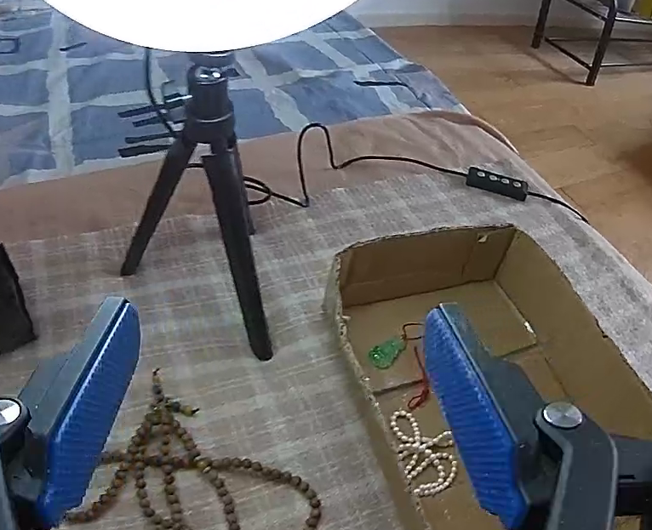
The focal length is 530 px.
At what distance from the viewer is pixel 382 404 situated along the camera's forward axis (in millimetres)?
353

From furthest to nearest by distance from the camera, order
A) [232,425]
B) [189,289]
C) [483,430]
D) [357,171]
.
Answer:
[357,171] → [189,289] → [232,425] → [483,430]

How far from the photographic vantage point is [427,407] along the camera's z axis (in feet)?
1.165

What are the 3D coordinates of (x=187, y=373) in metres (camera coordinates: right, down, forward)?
(-0.096, 0.079, 0.358)

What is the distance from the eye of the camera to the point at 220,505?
29.5 cm

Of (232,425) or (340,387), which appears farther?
(340,387)

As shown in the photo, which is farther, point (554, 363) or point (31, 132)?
point (31, 132)

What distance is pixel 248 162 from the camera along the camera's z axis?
0.537m

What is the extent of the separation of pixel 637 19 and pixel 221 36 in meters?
2.031

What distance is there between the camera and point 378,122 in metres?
0.622

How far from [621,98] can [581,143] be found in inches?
19.96

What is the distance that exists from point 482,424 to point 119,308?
0.077 m

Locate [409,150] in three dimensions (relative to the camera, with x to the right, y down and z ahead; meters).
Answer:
(0.097, -0.129, 0.585)

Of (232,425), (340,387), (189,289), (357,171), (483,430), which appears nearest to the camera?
(483,430)

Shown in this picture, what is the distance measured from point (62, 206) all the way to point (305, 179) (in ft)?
0.803

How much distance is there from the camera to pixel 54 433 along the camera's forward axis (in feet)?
0.240

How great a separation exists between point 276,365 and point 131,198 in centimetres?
22.4

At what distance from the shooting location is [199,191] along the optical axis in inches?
19.44

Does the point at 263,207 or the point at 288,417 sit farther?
the point at 263,207

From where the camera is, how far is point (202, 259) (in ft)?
1.429

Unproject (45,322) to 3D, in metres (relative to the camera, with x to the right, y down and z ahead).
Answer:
(-0.213, 0.052, 0.362)

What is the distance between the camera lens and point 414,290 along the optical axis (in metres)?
0.425

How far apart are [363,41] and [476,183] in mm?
453
